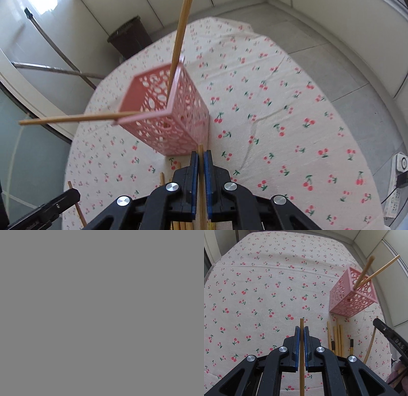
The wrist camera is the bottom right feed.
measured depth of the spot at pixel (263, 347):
18.8 cm
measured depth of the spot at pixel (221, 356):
14.8 cm
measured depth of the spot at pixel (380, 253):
64.7 cm
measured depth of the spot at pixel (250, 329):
19.2 cm
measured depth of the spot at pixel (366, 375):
4.8 cm
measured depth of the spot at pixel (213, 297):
18.4 cm
